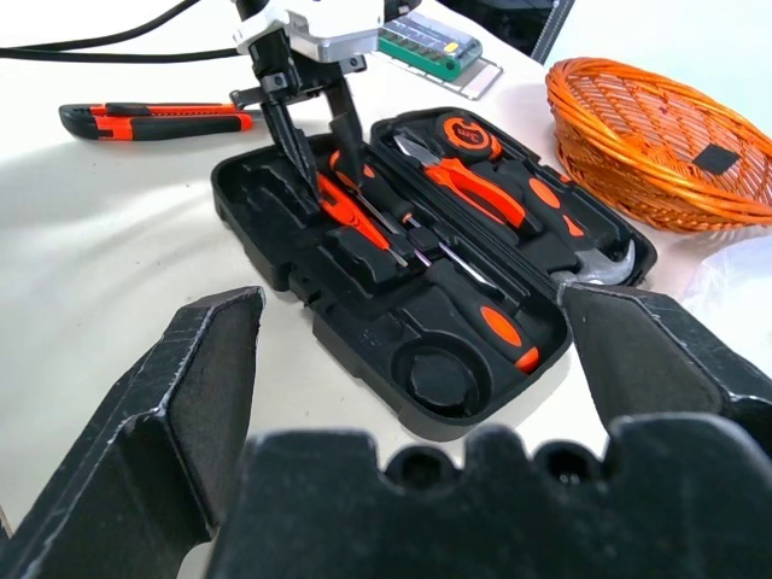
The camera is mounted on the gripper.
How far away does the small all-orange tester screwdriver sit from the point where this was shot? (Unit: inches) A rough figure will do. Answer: approx. 13 inches
